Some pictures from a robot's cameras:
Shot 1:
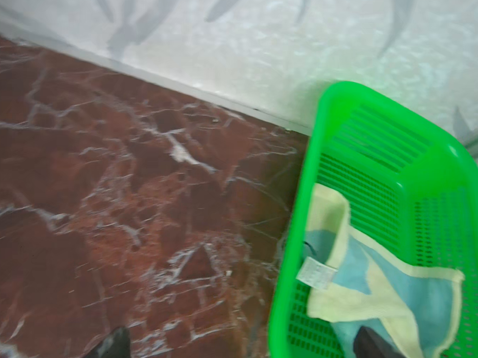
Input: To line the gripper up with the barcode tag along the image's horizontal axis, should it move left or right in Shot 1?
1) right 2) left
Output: 1)
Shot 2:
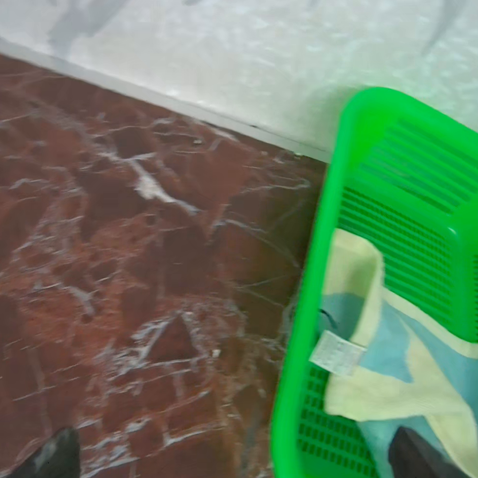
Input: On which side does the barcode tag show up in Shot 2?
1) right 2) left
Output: 1)
